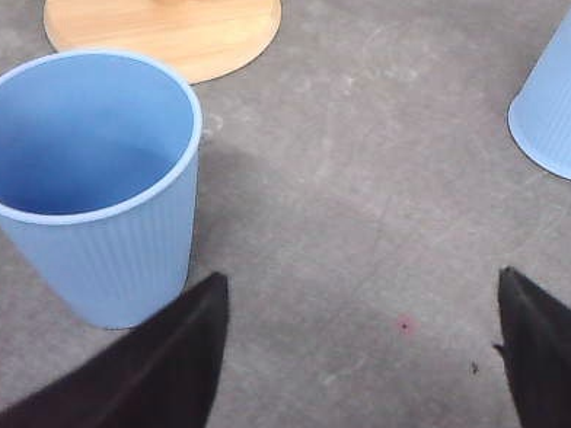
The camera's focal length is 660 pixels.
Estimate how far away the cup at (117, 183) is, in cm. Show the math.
Actual span ≈ 10.9 cm
Endpoints: (16, 68), (188, 264)
Apparent span = √((188 − 16)² + (264 − 68)²) = 261 px
Depth = focal length × actual span / apparent span = 660 × 10.9 / 261 = 27.6 cm
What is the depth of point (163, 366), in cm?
9.1
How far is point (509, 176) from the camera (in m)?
0.384
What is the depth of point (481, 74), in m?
0.440
